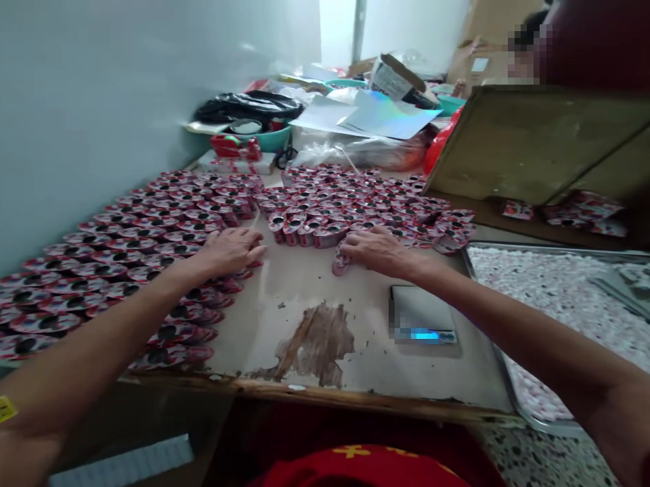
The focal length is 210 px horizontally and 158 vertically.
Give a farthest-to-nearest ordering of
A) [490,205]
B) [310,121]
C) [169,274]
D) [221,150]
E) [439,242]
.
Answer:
[310,121]
[221,150]
[490,205]
[439,242]
[169,274]

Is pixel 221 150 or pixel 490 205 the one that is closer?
pixel 490 205

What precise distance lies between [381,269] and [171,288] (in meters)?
0.30

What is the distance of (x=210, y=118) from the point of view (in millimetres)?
732

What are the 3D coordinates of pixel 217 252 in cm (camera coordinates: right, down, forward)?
(-17.7, 2.1, 36.9)

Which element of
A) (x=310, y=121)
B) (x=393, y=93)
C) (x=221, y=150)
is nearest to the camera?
(x=221, y=150)

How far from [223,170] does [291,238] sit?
1.572 feet

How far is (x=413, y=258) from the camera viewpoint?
31.7cm

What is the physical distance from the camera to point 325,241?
477 millimetres

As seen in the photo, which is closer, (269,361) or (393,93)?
(269,361)

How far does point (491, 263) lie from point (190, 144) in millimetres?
978

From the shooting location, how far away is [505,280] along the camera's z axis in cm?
42.1

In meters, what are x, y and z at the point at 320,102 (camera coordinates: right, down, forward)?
(-0.014, -0.717, 0.813)

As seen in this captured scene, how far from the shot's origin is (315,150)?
0.68 metres

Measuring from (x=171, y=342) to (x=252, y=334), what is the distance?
11.3cm

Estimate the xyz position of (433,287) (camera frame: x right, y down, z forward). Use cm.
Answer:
(15.4, 8.4, 28.5)

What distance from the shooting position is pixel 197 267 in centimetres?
32.6

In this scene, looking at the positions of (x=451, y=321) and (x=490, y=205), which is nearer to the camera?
(x=451, y=321)

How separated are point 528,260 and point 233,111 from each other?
3.478 ft

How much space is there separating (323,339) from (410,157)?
2.556 feet

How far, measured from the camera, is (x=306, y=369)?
33.9 cm

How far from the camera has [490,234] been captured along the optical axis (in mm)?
531

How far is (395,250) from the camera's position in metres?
0.33
